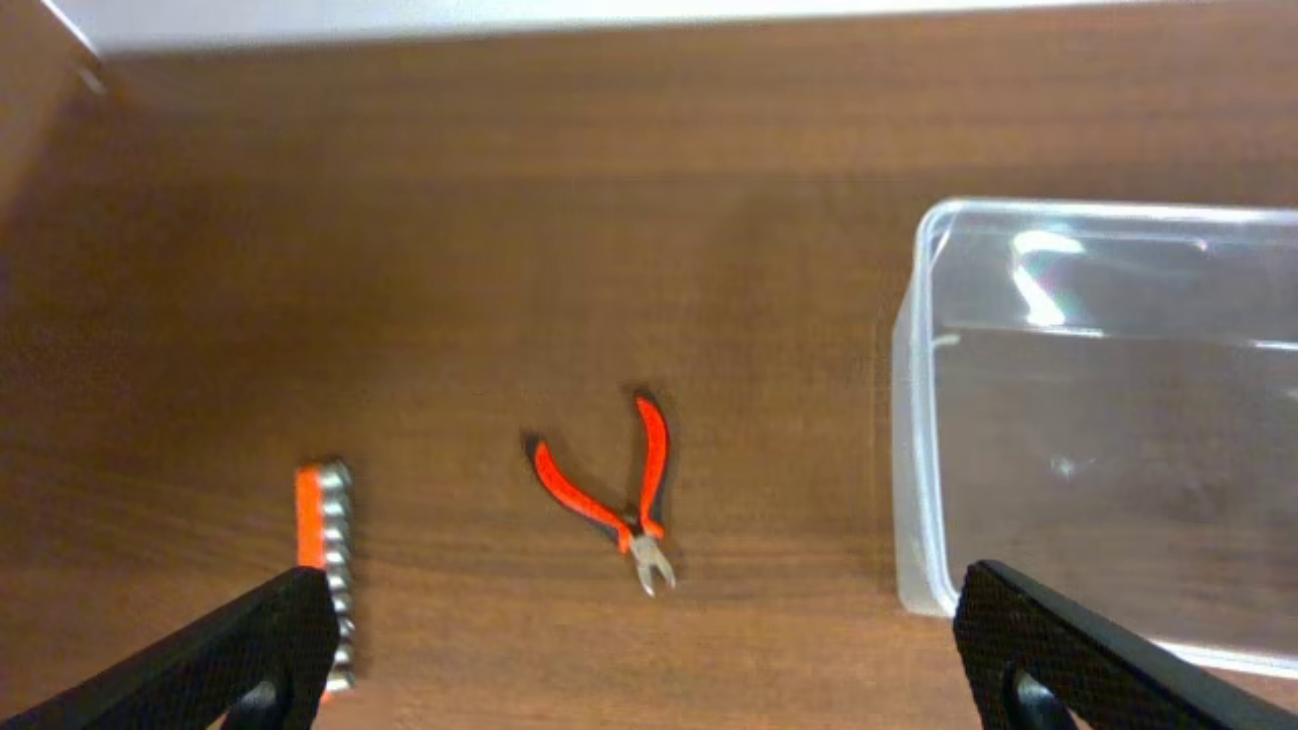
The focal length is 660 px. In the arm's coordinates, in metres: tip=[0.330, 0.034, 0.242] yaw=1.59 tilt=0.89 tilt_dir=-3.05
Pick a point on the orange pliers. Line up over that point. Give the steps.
Orange pliers: at (637, 534)
Spot straight below the gripper: (699, 648)
Error right in the image ≈ -0.030 m
Error up in the image ≈ 0.055 m
Image right, in the arm's axes = (cos(yaw), sin(yaw)) = (cos(1.59), sin(1.59)) = (-0.019, 1.000)
Image up, in the arm's axes = (-sin(yaw), cos(yaw)) = (-1.000, -0.019)
Move = error right · image right + error up · image up = -0.030 · (-0.019, 1.000) + 0.055 · (-1.000, -0.019) = (-0.054, -0.031) m
Goal = tip + move = (0.330, 0.034) + (-0.054, -0.031) = (0.276, 0.003) m
Distance to move = √((-0.054)² + (-0.031)²) = 0.062 m
Lined up before the move (within 0.02 m)? 0.062 ≥ 0.02, so no
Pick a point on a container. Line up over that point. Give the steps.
Container: at (1098, 331)
Spot straight below the gripper: (699, 648)
Error right in the image ≈ 0.228 m
Error up in the image ≈ 0.164 m
Image right, in the arm's axes = (cos(yaw), sin(yaw)) = (cos(1.59), sin(1.59)) = (-0.019, 1.000)
Image up, in the arm's axes = (-sin(yaw), cos(yaw)) = (-1.000, -0.019)
Move = error right · image right + error up · image up = 0.228 · (-0.019, 1.000) + 0.164 · (-1.000, -0.019) = (-0.168, 0.225) m
Goal = tip + move = (0.330, 0.034) + (-0.168, 0.225) = (0.162, 0.259) m
Distance to move = √((-0.168)² + 0.225²) = 0.281 m
Lined up before the move (within 0.02 m)? 0.281 ≥ 0.02, so no
